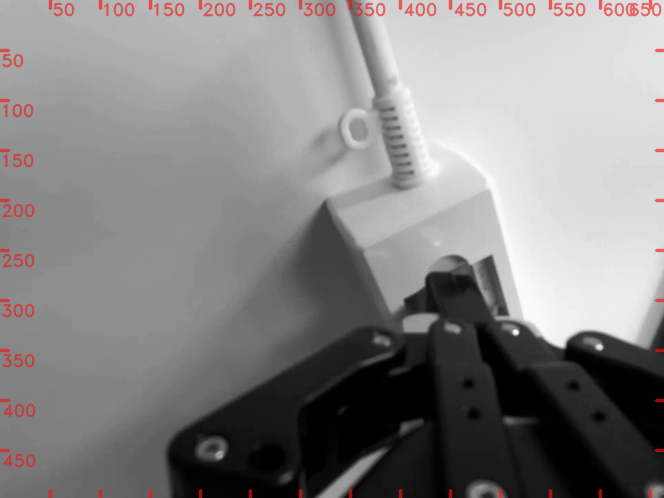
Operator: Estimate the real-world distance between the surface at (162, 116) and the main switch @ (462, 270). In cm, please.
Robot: about 10.8 centimetres
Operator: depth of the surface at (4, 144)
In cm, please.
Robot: about 15.6 centimetres
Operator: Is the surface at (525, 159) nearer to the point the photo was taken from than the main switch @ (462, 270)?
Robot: nope
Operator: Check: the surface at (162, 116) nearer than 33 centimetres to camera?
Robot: yep
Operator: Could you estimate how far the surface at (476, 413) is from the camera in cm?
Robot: about 8.7 centimetres
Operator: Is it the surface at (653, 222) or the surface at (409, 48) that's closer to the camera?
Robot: the surface at (409, 48)
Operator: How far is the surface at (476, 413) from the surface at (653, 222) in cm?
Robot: about 20.0 centimetres
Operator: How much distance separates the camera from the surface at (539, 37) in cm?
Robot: about 17.8 centimetres
